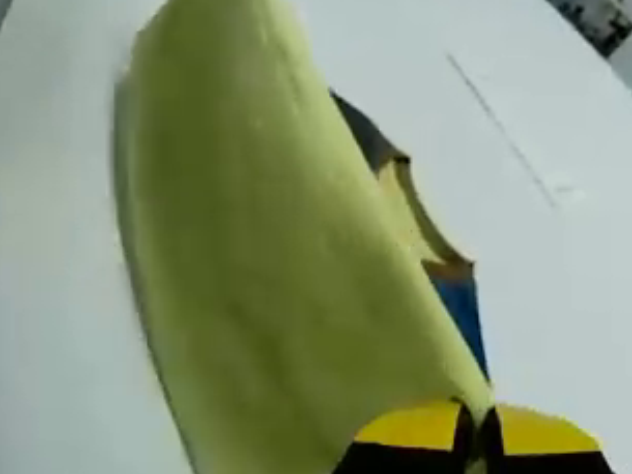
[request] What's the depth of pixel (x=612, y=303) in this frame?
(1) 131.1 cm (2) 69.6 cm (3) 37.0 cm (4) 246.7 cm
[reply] 3
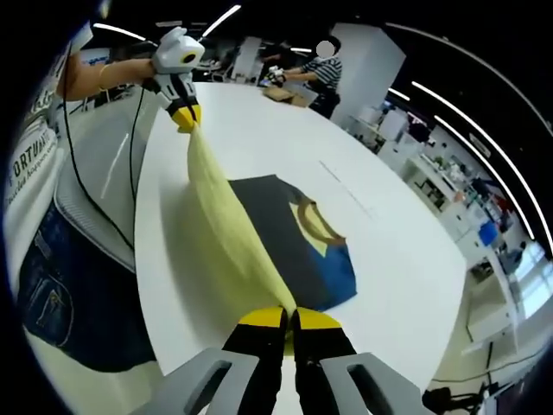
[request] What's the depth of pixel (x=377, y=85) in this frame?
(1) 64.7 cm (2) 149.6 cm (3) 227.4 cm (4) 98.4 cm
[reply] 3
